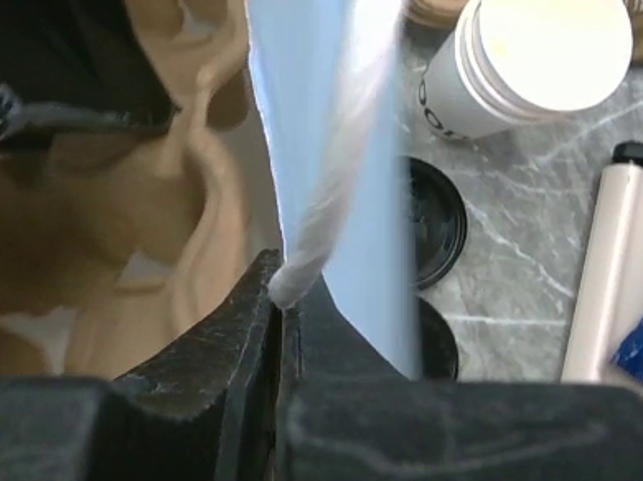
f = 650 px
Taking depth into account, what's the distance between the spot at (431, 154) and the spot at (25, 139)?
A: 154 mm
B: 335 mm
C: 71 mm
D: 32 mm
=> B
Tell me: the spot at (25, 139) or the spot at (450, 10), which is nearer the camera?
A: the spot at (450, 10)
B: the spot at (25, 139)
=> B
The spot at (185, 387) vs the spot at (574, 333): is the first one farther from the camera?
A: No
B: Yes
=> A
